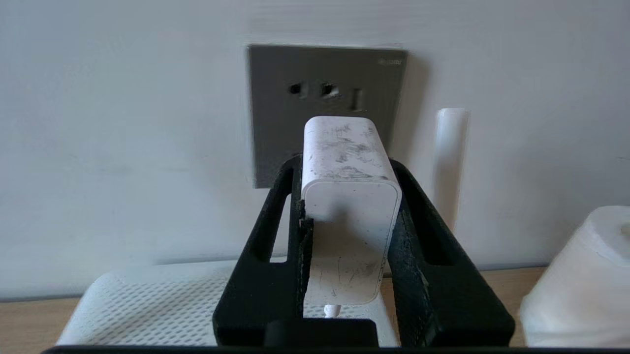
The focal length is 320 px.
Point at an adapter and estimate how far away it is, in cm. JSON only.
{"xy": [347, 197], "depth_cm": 9.5}
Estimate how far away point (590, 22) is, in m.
0.190
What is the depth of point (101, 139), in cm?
19.7
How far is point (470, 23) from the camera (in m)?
0.181
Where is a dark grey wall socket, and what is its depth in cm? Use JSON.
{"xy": [324, 99], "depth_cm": 18.7}
